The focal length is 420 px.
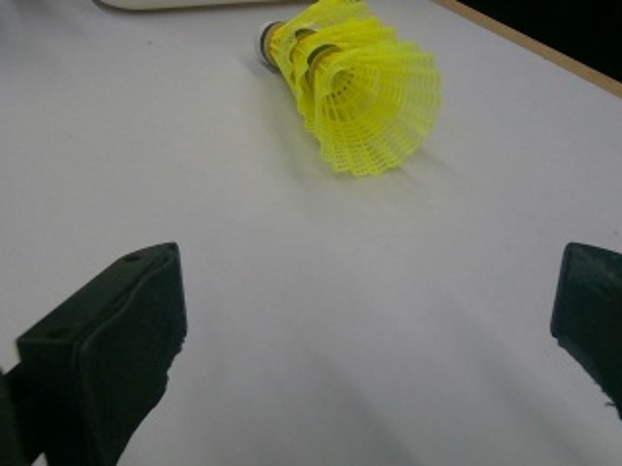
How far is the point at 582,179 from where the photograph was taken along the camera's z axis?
23.4 centimetres

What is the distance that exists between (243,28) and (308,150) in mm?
156

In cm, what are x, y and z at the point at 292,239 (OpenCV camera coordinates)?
(-0.7, 0.3, 17.7)

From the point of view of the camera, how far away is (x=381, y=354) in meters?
0.144

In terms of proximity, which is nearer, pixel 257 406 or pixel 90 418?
pixel 90 418

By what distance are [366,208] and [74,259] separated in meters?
0.119

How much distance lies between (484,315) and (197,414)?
0.356 ft

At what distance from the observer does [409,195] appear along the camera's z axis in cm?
20.6

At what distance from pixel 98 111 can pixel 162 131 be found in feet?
0.119

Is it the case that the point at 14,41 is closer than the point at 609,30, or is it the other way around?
the point at 14,41

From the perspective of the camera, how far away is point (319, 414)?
12.8cm

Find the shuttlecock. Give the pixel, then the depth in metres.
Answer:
(360,82), 0.222 metres

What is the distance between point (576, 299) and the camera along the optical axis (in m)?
0.085

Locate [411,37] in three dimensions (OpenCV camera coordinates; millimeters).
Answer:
(84, -164, 348)

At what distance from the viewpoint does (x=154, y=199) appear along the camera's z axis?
18.3 centimetres

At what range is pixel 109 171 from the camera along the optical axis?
192mm

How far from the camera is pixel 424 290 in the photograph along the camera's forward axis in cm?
16.6
